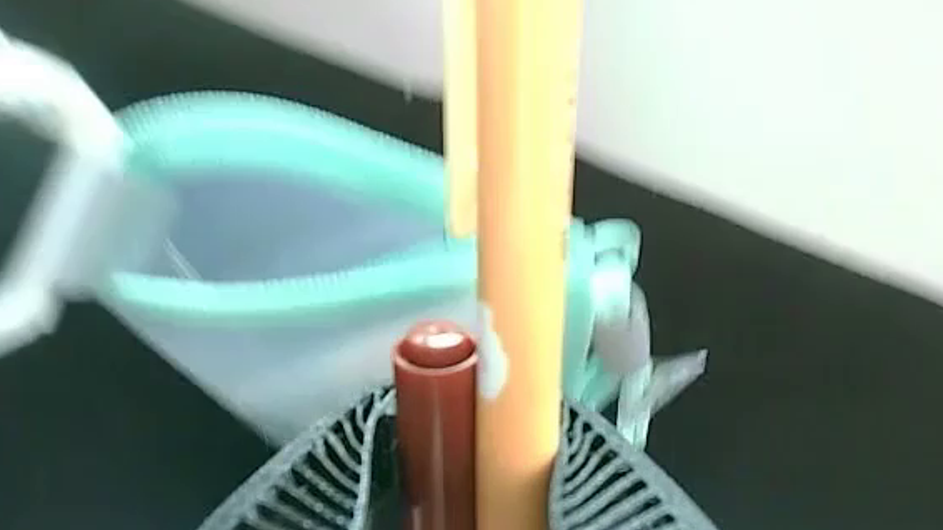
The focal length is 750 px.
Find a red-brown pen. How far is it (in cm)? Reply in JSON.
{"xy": [435, 360], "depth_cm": 11.5}
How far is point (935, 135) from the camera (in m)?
0.354
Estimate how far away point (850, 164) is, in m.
0.391
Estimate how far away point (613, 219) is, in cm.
45.8
